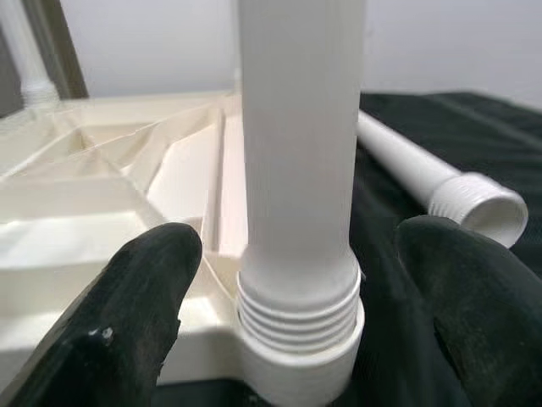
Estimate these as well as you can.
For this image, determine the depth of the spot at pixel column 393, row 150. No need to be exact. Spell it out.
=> Thirty-one centimetres
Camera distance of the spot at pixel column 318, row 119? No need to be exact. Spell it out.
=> Nine centimetres
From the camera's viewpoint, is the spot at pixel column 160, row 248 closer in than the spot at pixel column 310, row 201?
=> Yes
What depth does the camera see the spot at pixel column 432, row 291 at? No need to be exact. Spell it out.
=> Eight centimetres
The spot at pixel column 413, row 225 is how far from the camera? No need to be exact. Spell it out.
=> Ten centimetres
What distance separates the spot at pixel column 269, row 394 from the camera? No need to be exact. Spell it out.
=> Thirteen centimetres
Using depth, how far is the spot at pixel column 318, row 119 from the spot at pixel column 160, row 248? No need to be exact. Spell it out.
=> Five centimetres
